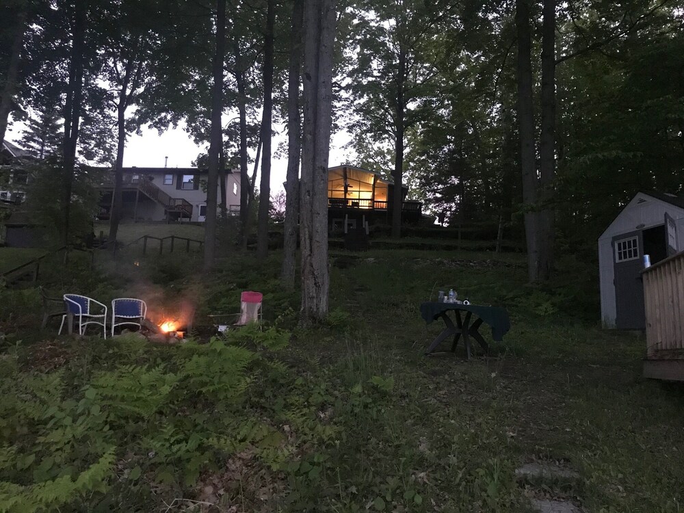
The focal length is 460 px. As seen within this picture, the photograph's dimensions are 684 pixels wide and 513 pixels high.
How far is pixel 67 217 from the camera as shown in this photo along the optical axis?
17016 mm

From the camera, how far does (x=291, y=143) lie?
1381cm

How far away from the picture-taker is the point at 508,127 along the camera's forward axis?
23.8m

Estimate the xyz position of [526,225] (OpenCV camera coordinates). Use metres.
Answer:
(5.66, -0.95, 14.21)

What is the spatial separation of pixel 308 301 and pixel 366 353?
2.82 metres

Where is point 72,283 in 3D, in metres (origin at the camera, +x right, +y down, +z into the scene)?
(-7.73, 0.77, 13.27)

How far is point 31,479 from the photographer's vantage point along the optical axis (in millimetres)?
3225

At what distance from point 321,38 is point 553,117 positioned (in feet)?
28.0

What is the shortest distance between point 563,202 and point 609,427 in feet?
32.7

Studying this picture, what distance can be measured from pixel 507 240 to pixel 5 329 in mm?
24668

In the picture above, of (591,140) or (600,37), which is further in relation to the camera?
(600,37)

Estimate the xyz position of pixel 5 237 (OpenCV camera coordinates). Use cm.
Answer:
(-1822, -105, 2505)

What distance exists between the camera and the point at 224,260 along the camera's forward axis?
16.5m

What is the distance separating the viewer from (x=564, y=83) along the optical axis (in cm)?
2136

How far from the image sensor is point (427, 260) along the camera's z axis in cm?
1947

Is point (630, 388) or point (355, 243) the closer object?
point (630, 388)

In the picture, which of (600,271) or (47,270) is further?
(47,270)

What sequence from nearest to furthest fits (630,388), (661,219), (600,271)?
(630,388), (661,219), (600,271)

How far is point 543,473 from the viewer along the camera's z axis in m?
3.32

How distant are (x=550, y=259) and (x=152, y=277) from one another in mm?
12421

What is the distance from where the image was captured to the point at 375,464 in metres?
3.40

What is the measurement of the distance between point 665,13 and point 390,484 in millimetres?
17030

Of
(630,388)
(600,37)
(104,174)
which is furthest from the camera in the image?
(104,174)
